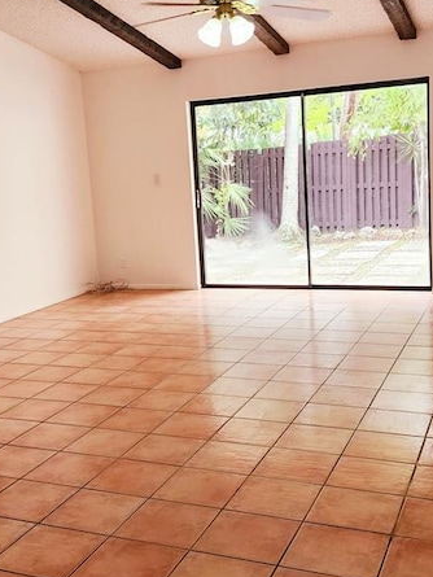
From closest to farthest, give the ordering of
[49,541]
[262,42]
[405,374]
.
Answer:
[49,541], [405,374], [262,42]

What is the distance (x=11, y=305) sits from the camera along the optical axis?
6.74 meters

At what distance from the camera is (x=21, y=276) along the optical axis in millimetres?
6870

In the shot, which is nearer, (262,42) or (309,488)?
(309,488)

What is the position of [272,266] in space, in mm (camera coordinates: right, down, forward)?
(565, -226, 7630)

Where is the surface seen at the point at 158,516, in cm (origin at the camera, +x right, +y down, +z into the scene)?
(-22, 86, 286)

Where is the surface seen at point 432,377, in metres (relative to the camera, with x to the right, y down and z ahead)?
(1.23, 0.51, 4.38)

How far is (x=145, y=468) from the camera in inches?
130

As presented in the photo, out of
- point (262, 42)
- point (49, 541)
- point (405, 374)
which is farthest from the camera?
point (262, 42)

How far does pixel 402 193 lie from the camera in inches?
275

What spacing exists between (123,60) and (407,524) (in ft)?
19.2

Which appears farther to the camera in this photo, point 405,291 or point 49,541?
point 405,291

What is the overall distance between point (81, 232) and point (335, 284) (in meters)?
2.69

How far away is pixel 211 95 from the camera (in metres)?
7.40

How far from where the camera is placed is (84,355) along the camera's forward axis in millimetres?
5297

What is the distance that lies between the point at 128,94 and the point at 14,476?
522 centimetres

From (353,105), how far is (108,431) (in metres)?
4.43

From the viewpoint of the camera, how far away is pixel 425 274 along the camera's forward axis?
23.2 feet

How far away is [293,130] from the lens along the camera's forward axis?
7.24m

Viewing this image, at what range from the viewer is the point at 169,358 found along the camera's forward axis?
511 cm

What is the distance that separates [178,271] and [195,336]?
2225 mm

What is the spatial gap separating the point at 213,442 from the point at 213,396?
0.70m

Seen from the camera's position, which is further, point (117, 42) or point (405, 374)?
point (117, 42)
